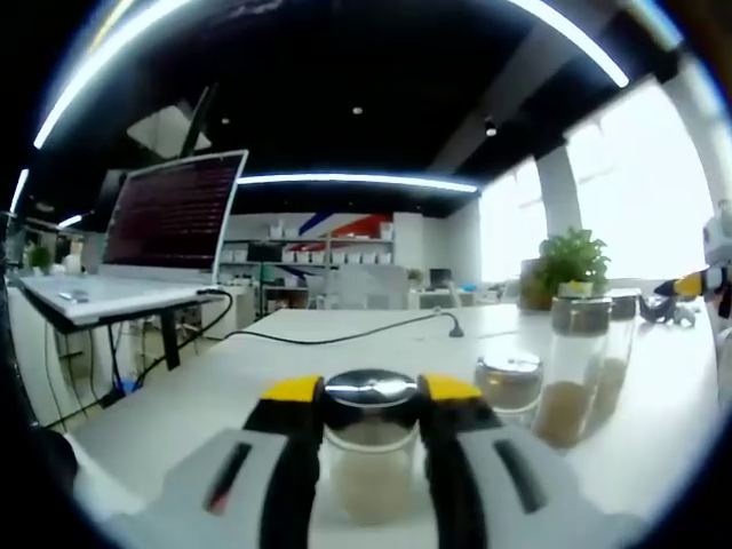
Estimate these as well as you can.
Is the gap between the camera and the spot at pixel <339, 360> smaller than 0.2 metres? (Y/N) N
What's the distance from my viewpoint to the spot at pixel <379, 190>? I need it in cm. Roughly 487.1 centimetres.
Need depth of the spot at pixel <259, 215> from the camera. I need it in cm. I'd say 500.4 centimetres.
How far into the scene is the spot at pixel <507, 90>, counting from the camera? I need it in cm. The camera is 160.0 centimetres from the spot at pixel <507, 90>.
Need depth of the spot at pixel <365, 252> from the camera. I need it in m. I'd say 5.203 metres.
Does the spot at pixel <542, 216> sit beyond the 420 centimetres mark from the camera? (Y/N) N
